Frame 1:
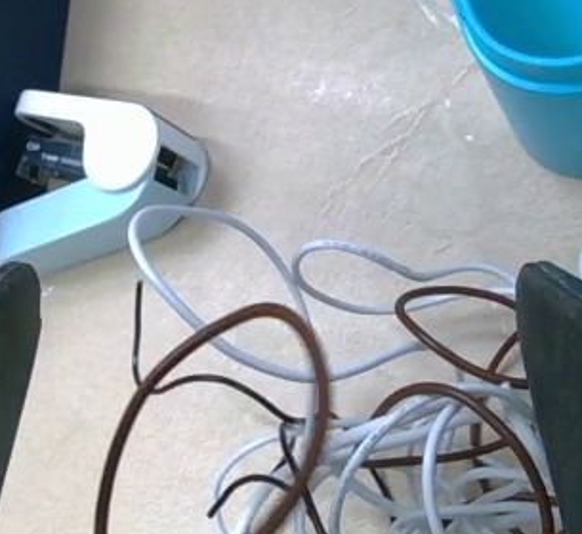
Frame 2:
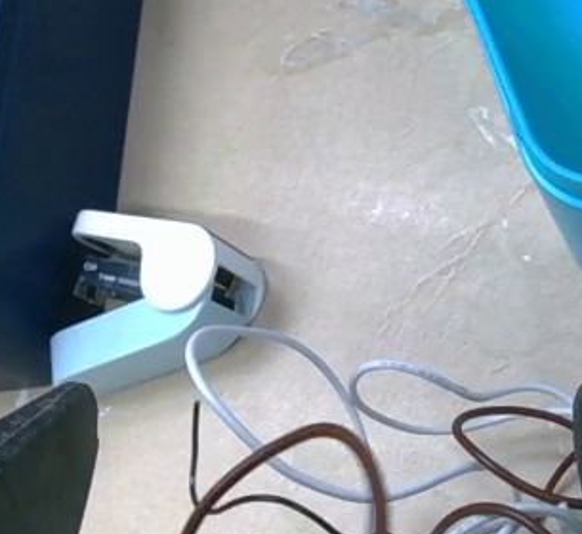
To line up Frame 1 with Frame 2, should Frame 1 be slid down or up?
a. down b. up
a
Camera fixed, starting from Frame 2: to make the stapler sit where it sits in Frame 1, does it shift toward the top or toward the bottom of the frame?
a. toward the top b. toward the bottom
a
